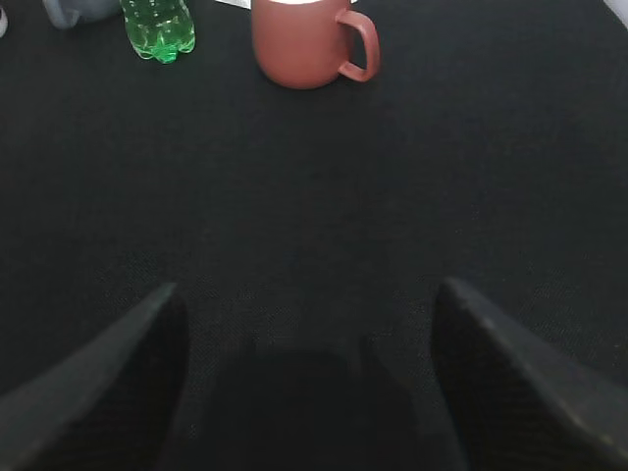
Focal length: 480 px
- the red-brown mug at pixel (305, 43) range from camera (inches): 12.5
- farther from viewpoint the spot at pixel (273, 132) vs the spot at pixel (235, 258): spot at pixel (273, 132)
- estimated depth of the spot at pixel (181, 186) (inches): 11.9
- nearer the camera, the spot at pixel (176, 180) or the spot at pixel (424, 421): spot at pixel (424, 421)
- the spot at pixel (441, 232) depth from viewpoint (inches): 10.9
